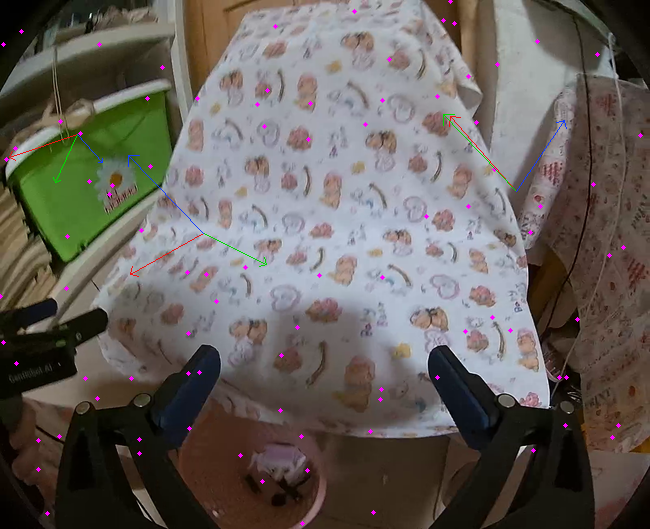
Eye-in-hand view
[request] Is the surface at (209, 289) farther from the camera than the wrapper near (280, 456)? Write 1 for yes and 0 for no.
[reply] 0
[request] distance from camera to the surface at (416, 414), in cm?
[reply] 15.5 centimeters.
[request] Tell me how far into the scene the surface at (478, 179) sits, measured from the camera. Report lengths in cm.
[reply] 24.4 centimeters.
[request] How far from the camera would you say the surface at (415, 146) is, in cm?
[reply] 25.5 centimeters.
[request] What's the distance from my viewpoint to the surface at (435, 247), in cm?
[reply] 29.0 centimeters.
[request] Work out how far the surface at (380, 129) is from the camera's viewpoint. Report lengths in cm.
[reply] 25.3 centimeters.
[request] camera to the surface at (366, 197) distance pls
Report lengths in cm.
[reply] 30.8 centimeters.
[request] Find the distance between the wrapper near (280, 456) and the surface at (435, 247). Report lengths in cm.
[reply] 51.3 centimeters.
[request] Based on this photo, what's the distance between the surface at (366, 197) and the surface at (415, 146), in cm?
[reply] 9.3 centimeters.
